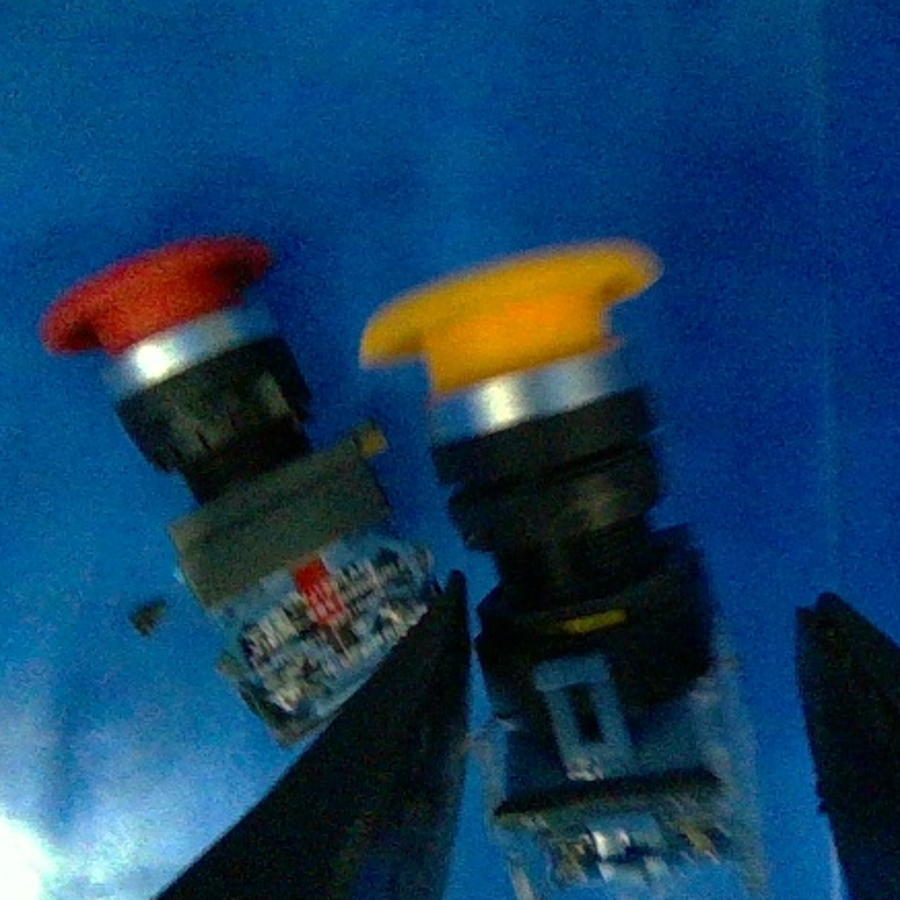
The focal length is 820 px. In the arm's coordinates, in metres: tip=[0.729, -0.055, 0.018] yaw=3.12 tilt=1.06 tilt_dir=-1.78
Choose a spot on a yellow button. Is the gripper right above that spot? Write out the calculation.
Yellow button: at (534, 511)
Going straight down, the gripper lands at: (629, 620)
Error right in the image: about -0.014 m
Error up in the image: about 0.011 m
Image right, in the arm's axes = (cos(yaw), sin(yaw)) = (cos(3.12), sin(3.12)) = (-1.000, 0.022)
Image up, in the arm's axes = (-sin(yaw), cos(yaw)) = (-0.022, -1.000)
Move = error right * image right + error up * image up = -0.014 * (-1.000, 0.022) + 0.011 * (-0.022, -1.000) = (0.014, -0.011) m
New position = tip + move = (0.729, -0.055) + (0.014, -0.011) = (0.743, -0.066) m
Distance to move = sqrt(0.014^2 + (-0.011)^2) = 0.018 m
Lined up (within 0.02 m)? 0.018 < 0.02, so yes
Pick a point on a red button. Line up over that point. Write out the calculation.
Red button: at (217, 450)
Going straight down, the gripper lands at: (629, 620)
Error right in the image: about -0.054 m
Error up in the image: about 0.027 m
Image right, in the arm's axes = (cos(yaw), sin(yaw)) = (cos(3.12), sin(3.12)) = (-1.000, 0.022)
Image up, in the arm's axes = (-sin(yaw), cos(yaw)) = (-0.022, -1.000)
Move = error right * image right + error up * image up = -0.054 * (-1.000, 0.022) + 0.027 * (-0.022, -1.000) = (0.053, -0.028) m
New position = tip + move = (0.729, -0.055) + (0.053, -0.028) = (0.782, -0.083) m
Distance to move = sqrt(0.053^2 + (-0.028)^2) = 0.060 m
Lined up already (within 0.02 m)? 0.060 >= 0.02, so no
